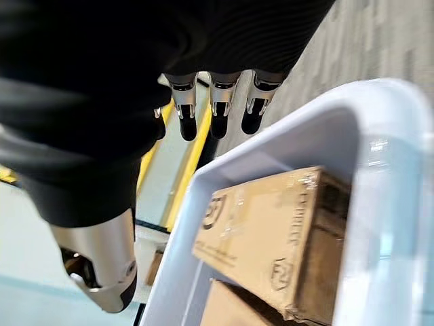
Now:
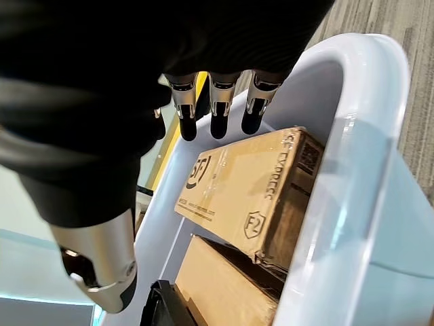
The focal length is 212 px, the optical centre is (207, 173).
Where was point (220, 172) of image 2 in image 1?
[237, 212]
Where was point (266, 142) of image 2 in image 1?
[283, 182]
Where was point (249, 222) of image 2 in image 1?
[274, 271]
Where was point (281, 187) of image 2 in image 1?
[306, 230]
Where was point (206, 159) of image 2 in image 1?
[221, 198]
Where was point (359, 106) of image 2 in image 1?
[381, 153]
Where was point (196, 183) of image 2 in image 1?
[212, 223]
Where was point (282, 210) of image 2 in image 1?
[309, 255]
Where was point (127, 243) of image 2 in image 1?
on the gripper
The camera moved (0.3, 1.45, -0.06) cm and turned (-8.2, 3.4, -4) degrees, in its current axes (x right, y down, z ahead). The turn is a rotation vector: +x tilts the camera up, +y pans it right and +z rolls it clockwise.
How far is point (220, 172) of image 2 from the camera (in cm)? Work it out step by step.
In image 1: (237, 212)
Lens distortion: small
Corrected for the turn = (237, 212) rotated by (8.2, -3.4, 4) degrees = (222, 183)
Disparity in y = 183 - 172 = 11 px
Pixels from centre = 183 - 173 = 10 px
Depth = (focal length · move down - pixels from centre · move ahead) / disparity = (212 · 1.45 - 10 · (-0.06)) / 11 = (307.4 - (-0.6)) / 11 = 308 / 11 = 28.0 cm
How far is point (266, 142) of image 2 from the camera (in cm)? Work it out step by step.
In image 1: (283, 182)
Lens distortion: small
Corrected for the turn = (283, 182) rotated by (8.2, -3.4, 4) degrees = (269, 156)
Disparity in y = 156 - 142 = 14 px
Pixels from centre = 156 - 173 = -17 px
Depth = (focal length · move down - pixels from centre · move ahead) / disparity = (212 · 1.45 - (-17) · (-0.06)) / 14 = (307.4 - 1.02) / 14 = 306.38 / 14 = 21.9 cm
